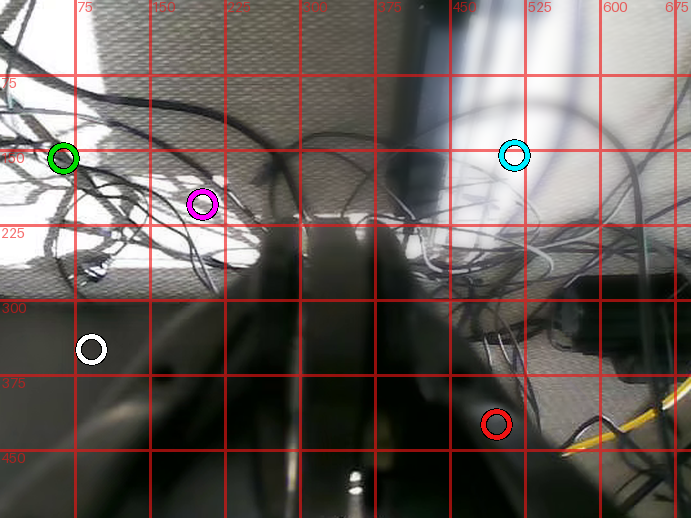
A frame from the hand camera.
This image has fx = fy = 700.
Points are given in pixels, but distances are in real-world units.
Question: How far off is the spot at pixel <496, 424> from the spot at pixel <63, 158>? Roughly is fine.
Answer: 720 mm

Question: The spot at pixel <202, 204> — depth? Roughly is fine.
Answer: 759 mm

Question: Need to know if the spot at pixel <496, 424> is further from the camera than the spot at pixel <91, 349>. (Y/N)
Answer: N

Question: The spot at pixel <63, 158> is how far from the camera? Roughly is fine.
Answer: 717 mm

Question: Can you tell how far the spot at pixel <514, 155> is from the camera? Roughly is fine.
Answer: 740 mm

